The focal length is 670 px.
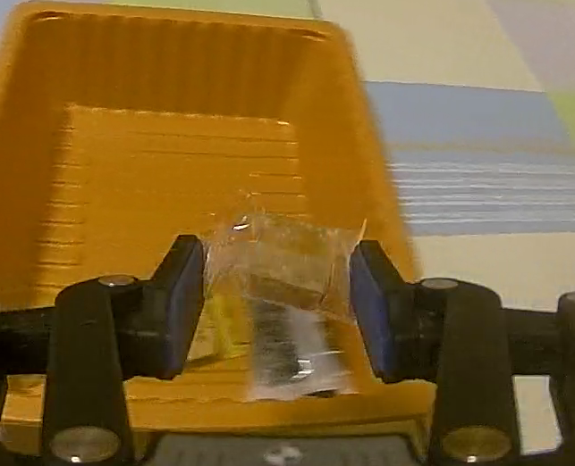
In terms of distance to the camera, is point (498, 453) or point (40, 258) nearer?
point (498, 453)

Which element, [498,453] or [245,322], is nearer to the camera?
[498,453]

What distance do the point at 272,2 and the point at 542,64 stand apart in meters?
0.24

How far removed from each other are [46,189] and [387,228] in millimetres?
197

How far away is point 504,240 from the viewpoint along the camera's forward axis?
16.02 inches

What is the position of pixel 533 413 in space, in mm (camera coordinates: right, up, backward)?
(127, -100, -327)

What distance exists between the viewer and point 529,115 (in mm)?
490

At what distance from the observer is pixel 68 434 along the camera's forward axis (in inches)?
2.69

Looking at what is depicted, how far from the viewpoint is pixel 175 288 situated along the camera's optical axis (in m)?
0.12

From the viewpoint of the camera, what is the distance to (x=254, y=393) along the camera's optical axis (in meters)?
0.31

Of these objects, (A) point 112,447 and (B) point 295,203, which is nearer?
(A) point 112,447

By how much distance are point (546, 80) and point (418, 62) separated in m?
0.12

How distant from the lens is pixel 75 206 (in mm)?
375

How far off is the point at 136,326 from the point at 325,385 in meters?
0.22

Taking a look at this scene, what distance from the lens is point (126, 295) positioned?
0.11 meters

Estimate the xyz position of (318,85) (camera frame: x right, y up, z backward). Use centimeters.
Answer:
(2.0, 9.4, -42.0)

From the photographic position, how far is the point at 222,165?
0.42 metres

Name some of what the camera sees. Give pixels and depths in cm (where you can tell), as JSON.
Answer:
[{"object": "clear-wrapped brown candy", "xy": [291, 273]}, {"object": "orange tray", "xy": [121, 72], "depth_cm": 41.6}]
